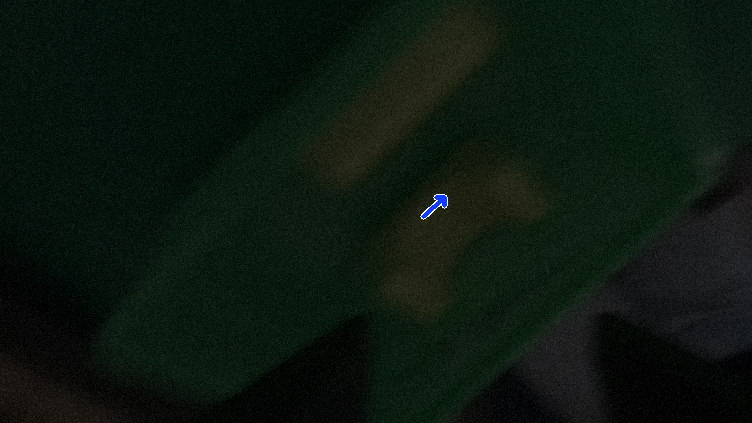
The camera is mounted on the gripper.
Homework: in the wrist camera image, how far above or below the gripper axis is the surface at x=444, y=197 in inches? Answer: up 0.5
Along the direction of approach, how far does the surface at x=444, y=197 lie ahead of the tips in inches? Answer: 3.0
